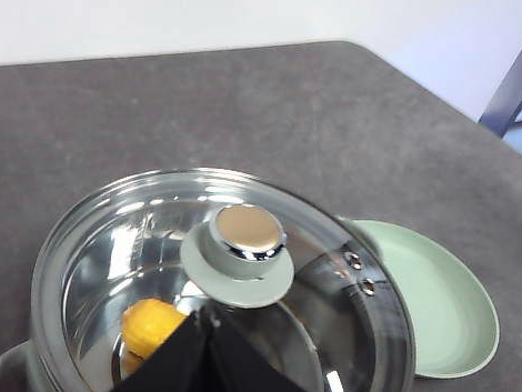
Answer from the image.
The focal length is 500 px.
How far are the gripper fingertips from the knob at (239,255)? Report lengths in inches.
5.7

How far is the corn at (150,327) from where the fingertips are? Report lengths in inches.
8.8

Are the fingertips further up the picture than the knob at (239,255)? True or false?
False.

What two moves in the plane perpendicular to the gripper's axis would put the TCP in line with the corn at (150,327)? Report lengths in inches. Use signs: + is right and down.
-1.5, 4.7

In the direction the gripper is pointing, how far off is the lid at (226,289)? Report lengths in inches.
5.4

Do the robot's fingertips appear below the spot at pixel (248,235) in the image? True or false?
True.

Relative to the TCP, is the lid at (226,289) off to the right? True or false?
True.

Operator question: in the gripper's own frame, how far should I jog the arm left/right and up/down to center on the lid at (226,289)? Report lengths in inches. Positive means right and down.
0.4, 2.5

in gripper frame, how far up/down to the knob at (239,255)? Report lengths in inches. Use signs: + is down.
1.7

